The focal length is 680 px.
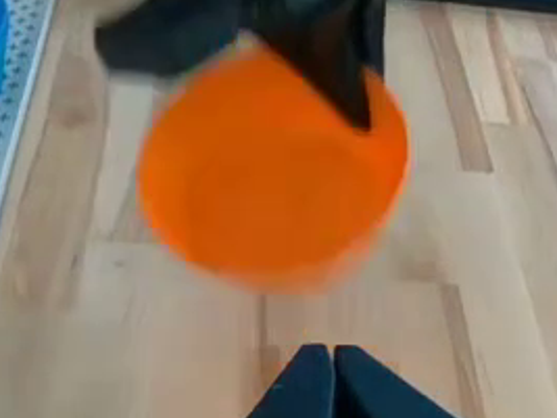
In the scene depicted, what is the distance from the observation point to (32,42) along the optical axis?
1.638ft

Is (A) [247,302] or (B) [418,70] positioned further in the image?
(B) [418,70]

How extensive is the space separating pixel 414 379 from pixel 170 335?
13.3 cm

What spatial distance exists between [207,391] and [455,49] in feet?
1.20

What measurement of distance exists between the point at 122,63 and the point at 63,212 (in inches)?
6.60

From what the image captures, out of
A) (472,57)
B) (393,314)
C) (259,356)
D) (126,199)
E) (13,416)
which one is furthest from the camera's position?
(472,57)

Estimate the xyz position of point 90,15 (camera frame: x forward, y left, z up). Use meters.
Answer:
(0.534, 0.144, 0.147)

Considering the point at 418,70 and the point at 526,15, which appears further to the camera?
the point at 526,15

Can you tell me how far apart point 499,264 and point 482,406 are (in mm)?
101

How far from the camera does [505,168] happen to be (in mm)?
480

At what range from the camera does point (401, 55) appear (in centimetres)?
55.0

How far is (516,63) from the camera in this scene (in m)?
0.56

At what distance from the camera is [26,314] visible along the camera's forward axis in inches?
14.08

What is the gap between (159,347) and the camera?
355mm

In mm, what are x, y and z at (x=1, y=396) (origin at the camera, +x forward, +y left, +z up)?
(326, 136, -91)

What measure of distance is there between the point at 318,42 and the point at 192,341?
6.56 inches

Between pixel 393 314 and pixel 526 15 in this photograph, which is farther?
pixel 526 15

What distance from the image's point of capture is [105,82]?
0.49 meters

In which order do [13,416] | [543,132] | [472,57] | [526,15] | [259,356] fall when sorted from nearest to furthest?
[13,416], [259,356], [543,132], [472,57], [526,15]

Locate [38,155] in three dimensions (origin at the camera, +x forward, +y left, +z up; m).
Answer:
(0.433, 0.151, 0.033)

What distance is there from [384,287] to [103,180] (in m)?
0.18

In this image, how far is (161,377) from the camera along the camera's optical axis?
34.3 centimetres

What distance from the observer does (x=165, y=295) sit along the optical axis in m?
0.38
